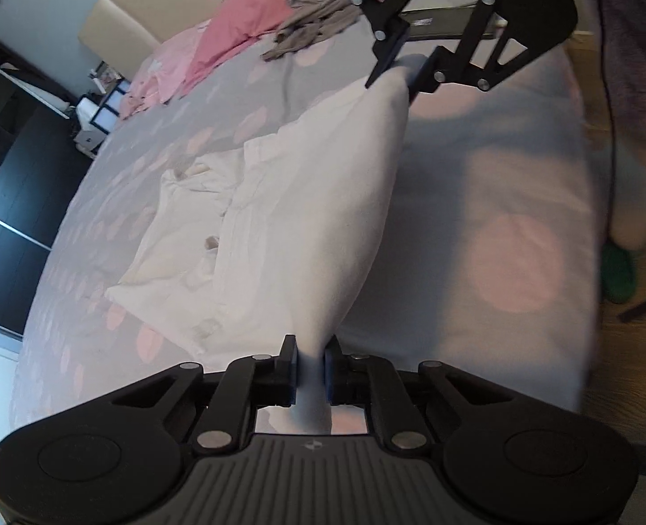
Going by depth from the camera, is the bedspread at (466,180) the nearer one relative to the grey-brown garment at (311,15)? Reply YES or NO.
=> YES.
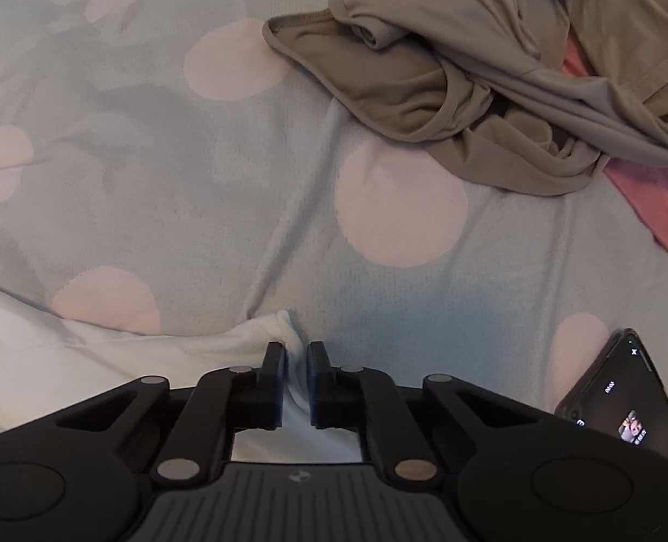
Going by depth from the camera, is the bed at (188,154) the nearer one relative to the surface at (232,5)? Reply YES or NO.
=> YES.
